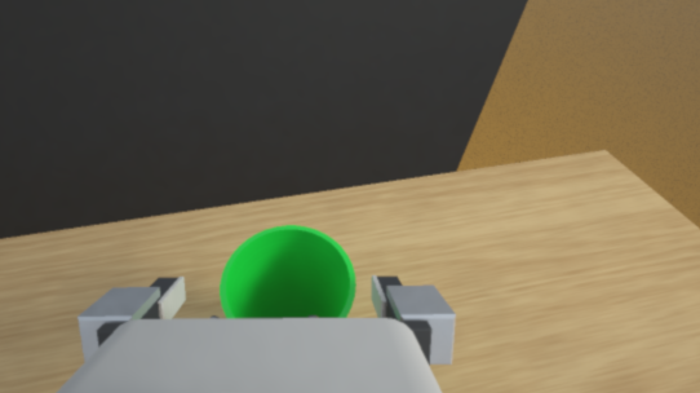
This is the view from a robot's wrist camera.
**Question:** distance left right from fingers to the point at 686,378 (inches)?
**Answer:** 10.9 right

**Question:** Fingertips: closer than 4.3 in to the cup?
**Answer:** yes

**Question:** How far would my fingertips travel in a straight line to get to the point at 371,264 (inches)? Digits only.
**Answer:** 6.0

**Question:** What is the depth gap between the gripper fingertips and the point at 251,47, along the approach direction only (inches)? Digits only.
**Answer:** 13.4

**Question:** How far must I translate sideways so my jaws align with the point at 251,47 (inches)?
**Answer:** 2.6 left

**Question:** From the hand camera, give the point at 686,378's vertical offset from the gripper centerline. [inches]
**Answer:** 3.7 down

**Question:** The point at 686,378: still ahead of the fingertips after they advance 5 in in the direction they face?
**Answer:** no

